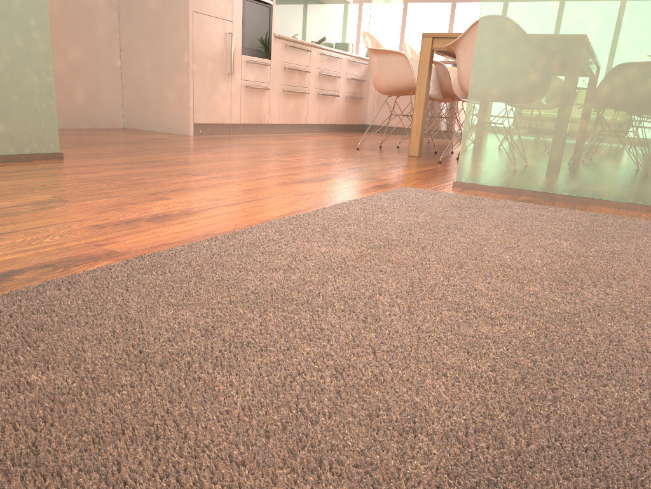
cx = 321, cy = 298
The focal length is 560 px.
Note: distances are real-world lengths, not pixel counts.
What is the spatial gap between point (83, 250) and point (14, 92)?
1554 mm

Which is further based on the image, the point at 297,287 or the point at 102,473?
the point at 297,287

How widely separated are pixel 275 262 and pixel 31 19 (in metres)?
1.93

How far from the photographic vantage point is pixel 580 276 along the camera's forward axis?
44.5 inches

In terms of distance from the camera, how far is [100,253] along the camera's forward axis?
1.13 metres

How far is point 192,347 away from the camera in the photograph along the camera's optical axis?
0.69 metres

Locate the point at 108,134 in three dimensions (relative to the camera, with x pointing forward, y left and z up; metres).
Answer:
(4.01, 1.52, 1.17)

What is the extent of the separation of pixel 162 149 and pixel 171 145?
1.10 ft

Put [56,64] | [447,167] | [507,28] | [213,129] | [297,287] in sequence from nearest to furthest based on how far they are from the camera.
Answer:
[297,287], [507,28], [447,167], [56,64], [213,129]

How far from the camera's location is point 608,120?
2.18 meters

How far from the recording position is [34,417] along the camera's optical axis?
1.72 feet

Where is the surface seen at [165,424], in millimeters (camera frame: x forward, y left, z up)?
(528, 147, -118)

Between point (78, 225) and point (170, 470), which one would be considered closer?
point (170, 470)

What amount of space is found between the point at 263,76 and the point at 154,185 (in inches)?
142

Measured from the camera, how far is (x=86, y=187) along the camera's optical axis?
186cm

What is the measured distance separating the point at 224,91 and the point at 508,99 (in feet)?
9.97

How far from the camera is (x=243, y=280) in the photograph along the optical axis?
0.97 metres

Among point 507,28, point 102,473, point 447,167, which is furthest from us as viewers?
point 447,167

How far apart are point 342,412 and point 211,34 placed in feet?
15.0

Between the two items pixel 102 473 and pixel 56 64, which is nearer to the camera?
pixel 102 473

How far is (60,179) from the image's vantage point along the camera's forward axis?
77.5 inches

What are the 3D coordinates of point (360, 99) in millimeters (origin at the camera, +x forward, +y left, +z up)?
(7130, -502, 2530)

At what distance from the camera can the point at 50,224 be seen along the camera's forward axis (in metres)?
1.33
